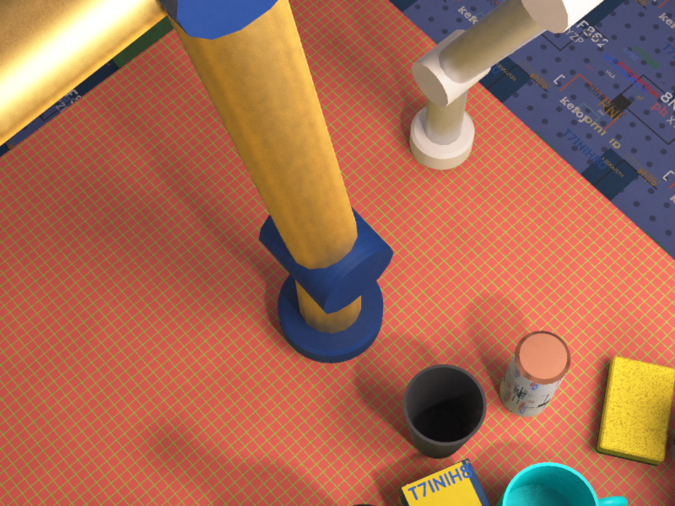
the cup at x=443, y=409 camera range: 1.193 m
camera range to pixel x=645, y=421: 1.162 m
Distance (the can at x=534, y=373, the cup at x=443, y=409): 0.151 m
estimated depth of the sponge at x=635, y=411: 1.166 m
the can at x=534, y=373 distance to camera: 1.072 m
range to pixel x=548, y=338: 1.085 m
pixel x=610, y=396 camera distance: 1.172 m
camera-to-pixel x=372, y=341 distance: 1.217 m
